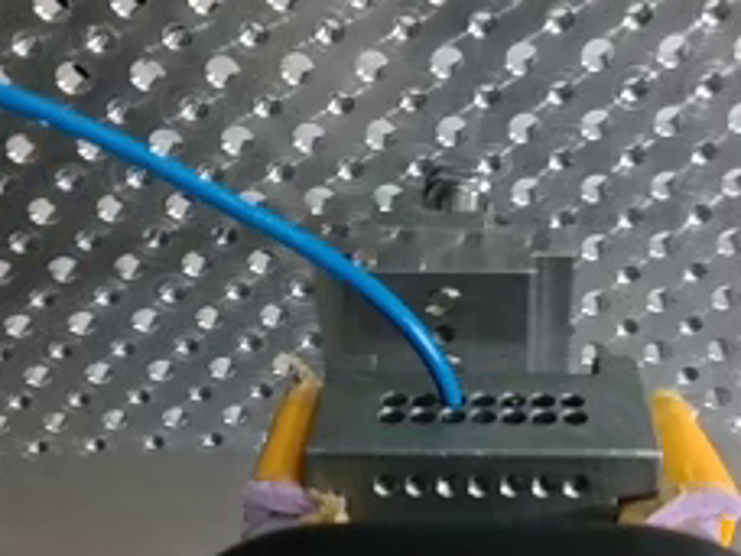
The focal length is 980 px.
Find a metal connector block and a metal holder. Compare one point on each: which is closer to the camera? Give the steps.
Metal connector block: pixel (479, 427), depth ≈ 11.6 cm
Metal holder: pixel (446, 304), depth ≈ 14.9 cm
Compare the depths: 11.6 < 14.9
Closer to the camera: metal connector block
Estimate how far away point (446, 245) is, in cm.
15.6
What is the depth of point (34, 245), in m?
0.29
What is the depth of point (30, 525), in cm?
35.9
